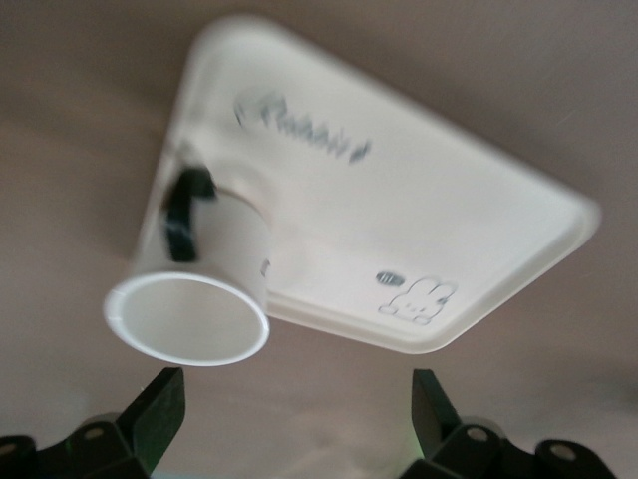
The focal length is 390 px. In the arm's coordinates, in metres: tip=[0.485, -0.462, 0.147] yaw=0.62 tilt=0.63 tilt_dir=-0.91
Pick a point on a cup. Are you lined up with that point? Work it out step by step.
Cup: pixel (214, 269)
Going straight down, the gripper lands at: (299, 193)
Gap right in the image ≈ -0.047 m
Gap up in the image ≈ 0.001 m
Image right, in the arm's axes = (cos(yaw), sin(yaw)) = (cos(0.62), sin(0.62)) = (0.814, 0.581)
Image up, in the arm's axes = (-sin(yaw), cos(yaw)) = (-0.581, 0.814)
Move = gap right * image right + gap up * image up = -0.047 * (0.814, 0.581) + 0.001 * (-0.581, 0.814) = (-0.039, -0.026) m
New position = tip + move = (0.485, -0.462) + (-0.039, -0.026) = (0.446, -0.488) m
Distance to move = sqrt((-0.039)^2 + (-0.026)^2) = 0.047 m
Lined up (within 0.02 m)? 0.047 >= 0.02, so no
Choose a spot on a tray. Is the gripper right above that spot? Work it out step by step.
Tray: pixel (429, 219)
Going straight down, the gripper lands at: (299, 193)
Gap right in the image ≈ 0.098 m
Gap up in the image ≈ -0.026 m
Image right, in the arm's axes = (cos(yaw), sin(yaw)) = (cos(0.62), sin(0.62)) = (0.814, 0.581)
Image up, in the arm's axes = (-sin(yaw), cos(yaw)) = (-0.581, 0.814)
Move = gap right * image right + gap up * image up = 0.098 * (0.814, 0.581) + (-0.026) * (-0.581, 0.814) = (0.095, 0.036) m
New position = tip + move = (0.485, -0.462) + (0.095, 0.036) = (0.580, -0.426) m
Distance to move = sqrt(0.095^2 + 0.036^2) = 0.102 m
Lined up (within 0.02 m)? 0.102 >= 0.02, so no
